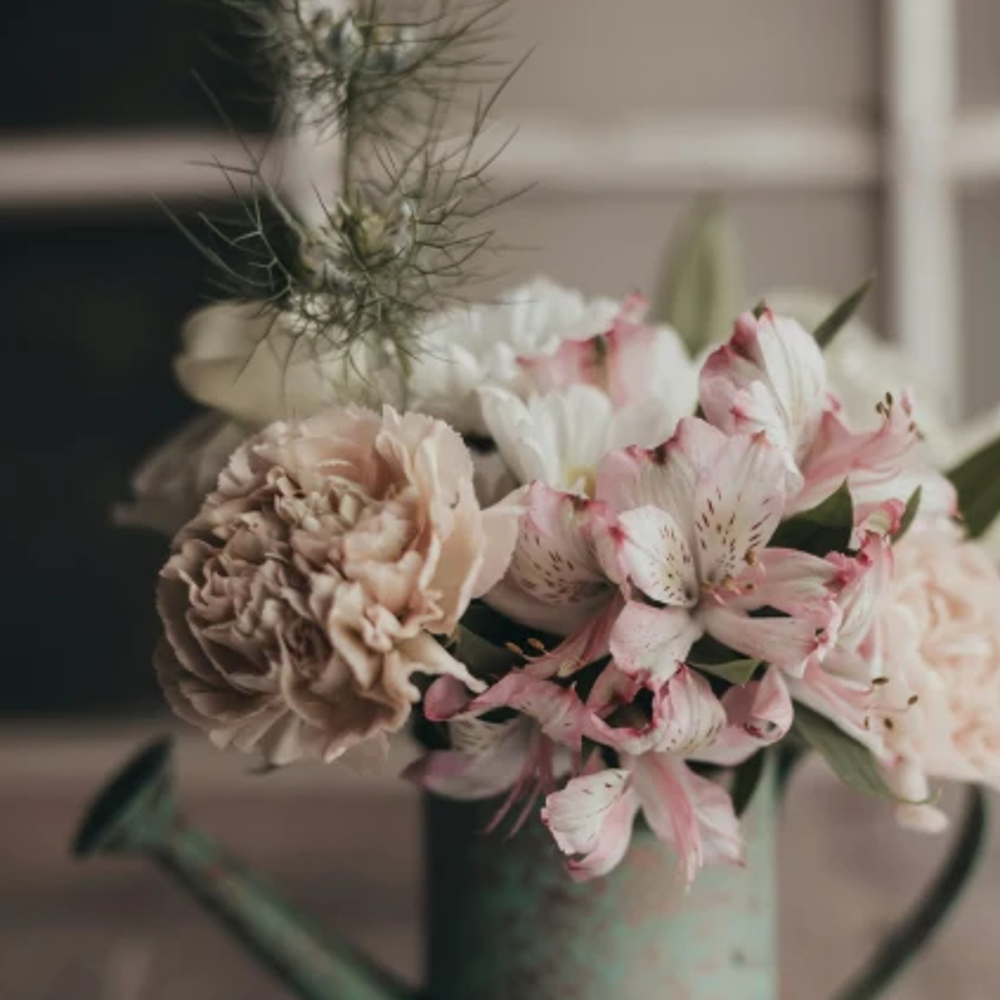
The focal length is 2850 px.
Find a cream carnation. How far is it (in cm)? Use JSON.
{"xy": [327, 582], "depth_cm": 60.4}
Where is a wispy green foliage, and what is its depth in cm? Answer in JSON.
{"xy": [372, 152], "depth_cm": 70.8}
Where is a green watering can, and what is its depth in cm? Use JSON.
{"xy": [552, 984], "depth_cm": 71.4}
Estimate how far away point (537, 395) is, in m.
0.650
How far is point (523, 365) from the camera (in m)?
0.655
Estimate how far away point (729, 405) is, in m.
0.618
